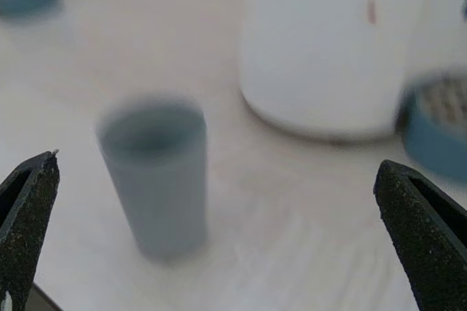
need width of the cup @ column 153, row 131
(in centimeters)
Approx. 6.7 cm

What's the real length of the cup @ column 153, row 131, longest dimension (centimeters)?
Approx. 12.9 cm

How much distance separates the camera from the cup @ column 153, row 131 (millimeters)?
Approx. 344 mm

